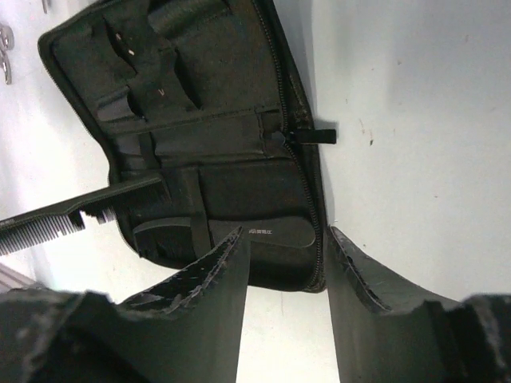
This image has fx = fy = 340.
**How should I move, left or right, to get my gripper in line with the black comb near (34, 227)? Tell me briefly.**
The black comb near (34, 227) lies to the gripper's left.

**In which lateral direction, left or right, does the black pouch near (173, 71) sit relative to the gripper? Use a full sentence.**
Relative to my fingers, the black pouch near (173, 71) is on my left.

**how far till the fingertips are even with the black comb near (34, 227)
Use a full sentence.**
In the pointing direction, the distance still to close between the jaws and the black comb near (34, 227) is 0.076 m.

**Is the black pouch near (173, 71) beyond where the jaws end up after a 0.071 m advance along their pointing direction?**
Yes.

